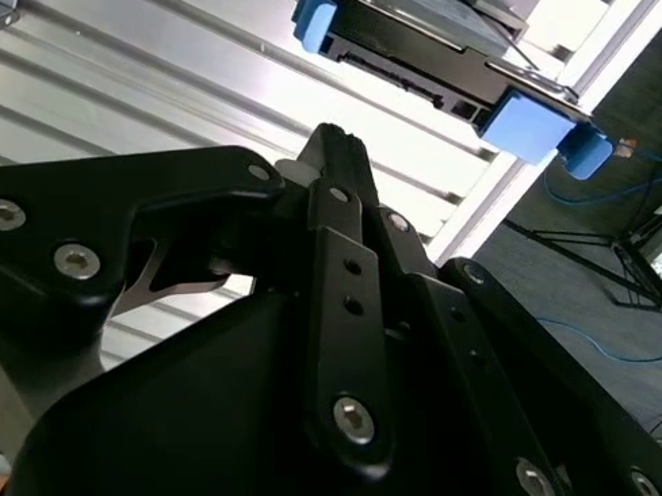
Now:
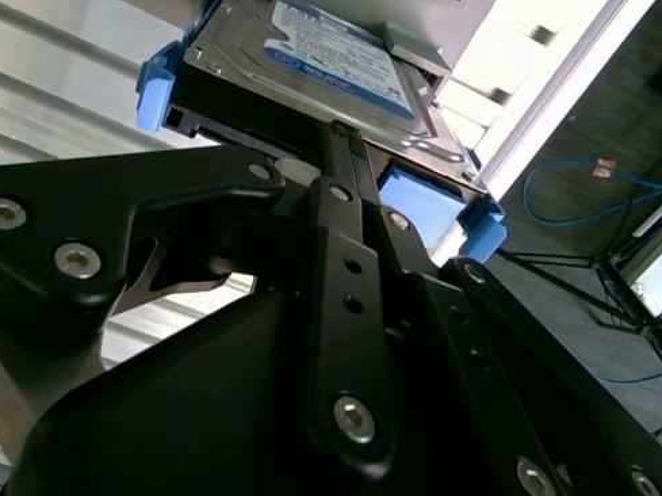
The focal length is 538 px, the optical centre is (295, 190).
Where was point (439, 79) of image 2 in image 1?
[517, 31]
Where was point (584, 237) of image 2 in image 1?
[603, 217]
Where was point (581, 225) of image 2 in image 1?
[601, 205]
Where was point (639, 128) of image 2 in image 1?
out of view
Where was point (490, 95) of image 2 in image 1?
[553, 53]
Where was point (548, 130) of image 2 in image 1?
[607, 87]
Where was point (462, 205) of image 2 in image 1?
[570, 126]
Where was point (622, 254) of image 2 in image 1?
[642, 232]
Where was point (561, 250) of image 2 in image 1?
[581, 228]
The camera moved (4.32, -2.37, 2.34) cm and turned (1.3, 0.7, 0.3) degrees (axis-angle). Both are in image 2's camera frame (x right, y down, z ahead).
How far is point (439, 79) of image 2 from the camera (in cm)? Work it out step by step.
Same point in image 1: (517, 31)
Lens distortion: small
Corrected for the turn = (517, 31) rotated by (-1.3, -0.7, -0.3) degrees = (507, 44)
Parallax in x = 507 - 439 = 68 px
Pixels from centre = 507 - 295 = 212 px
Depth = (focal length * move right - pixels from centre * move ahead) / parallax = (538 * 4.32 - 212 * 2.34) / 68 = (2324.16 - 496.08) / 68 = 1828.08 / 68 = 26.9 cm
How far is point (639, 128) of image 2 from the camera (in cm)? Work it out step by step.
Same point in image 1: out of view, so can't triangulate
Depth: about 118.4 cm
